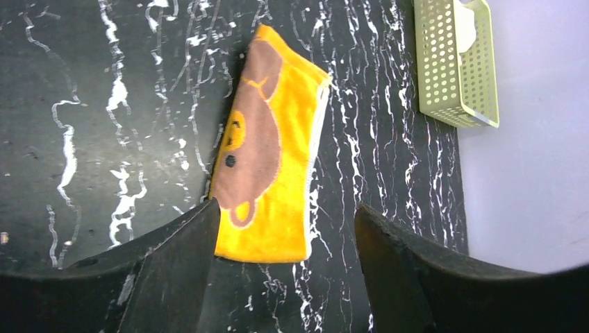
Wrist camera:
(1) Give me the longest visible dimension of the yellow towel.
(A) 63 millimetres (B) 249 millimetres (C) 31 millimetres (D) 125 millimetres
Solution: (B)
